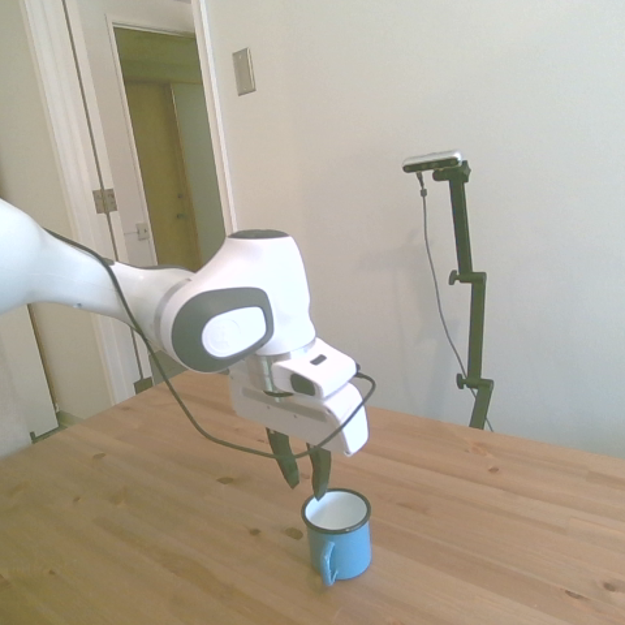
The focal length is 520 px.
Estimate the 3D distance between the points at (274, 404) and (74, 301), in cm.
25.8
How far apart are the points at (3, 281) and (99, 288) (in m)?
0.153
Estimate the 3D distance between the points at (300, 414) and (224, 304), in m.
0.183
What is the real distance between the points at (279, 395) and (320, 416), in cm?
5.3
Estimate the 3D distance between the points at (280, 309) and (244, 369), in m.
0.137
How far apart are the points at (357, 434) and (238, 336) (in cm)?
17.5
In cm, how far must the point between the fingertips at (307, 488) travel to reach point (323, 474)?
4.8
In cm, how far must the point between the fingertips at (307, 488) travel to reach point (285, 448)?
6.5
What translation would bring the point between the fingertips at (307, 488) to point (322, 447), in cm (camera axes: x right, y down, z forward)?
1.3, -7.0, -5.9
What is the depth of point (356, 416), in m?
0.561
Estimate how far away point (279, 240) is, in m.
0.536
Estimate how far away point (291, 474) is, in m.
0.678
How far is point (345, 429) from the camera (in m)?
0.552
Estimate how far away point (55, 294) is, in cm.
52.1
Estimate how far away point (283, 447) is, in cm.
66.2
